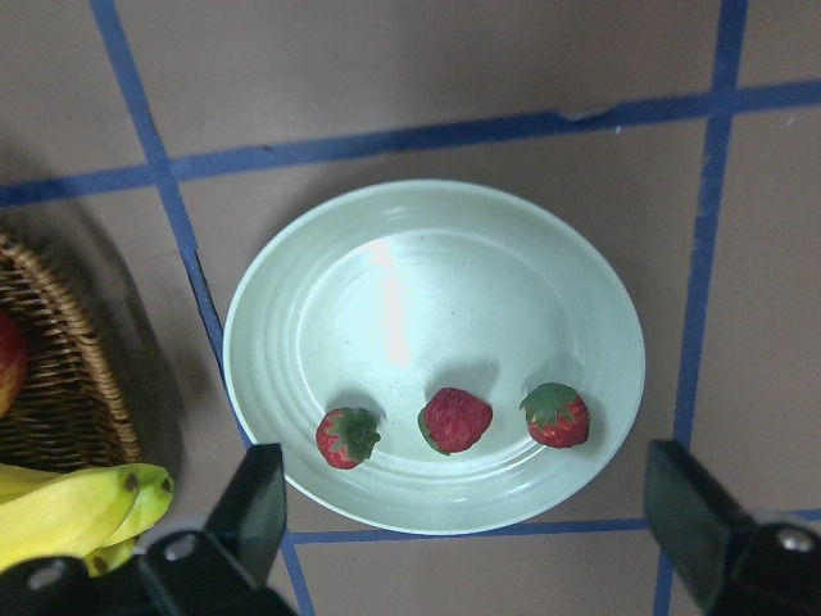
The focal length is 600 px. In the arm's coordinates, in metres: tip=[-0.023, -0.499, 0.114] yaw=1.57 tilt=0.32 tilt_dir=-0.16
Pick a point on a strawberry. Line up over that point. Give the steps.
Strawberry: at (347, 433)
Where the gripper would land: (465, 252)
Error right in the picture ≈ -0.057 m
Error up in the picture ≈ -0.088 m
Picture right, in the arm's axes = (cos(yaw), sin(yaw)) = (cos(1.57), sin(1.57)) = (0.001, 1.000)
Picture up, in the arm's axes = (-sin(yaw), cos(yaw)) = (-1.000, 0.001)
Move = error right · picture right + error up · picture up = -0.057 · (0.001, 1.000) + (-0.088) · (-1.000, 0.001) = (0.088, -0.057) m
Goal = tip + move = (-0.023, -0.499) + (0.088, -0.057) = (0.065, -0.556) m
Distance to move = √(0.088² + (-0.057)²) = 0.105 m
Lined up already (within 0.02 m)? 0.105 ≥ 0.02, so no
